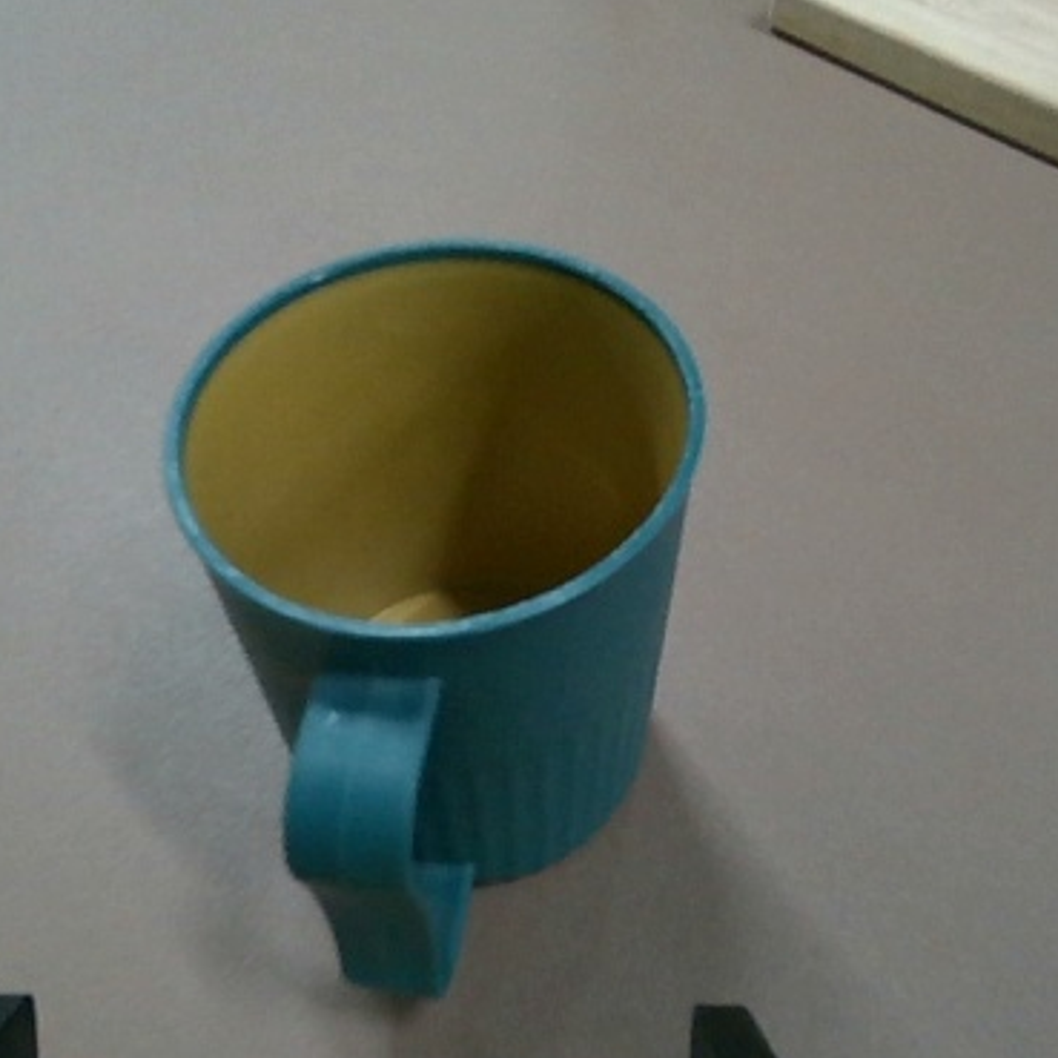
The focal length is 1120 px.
- will need to grip the cup, how wide is it
- 6.4 centimeters.
- How long do you think the cup is?
- 11.8 centimeters.
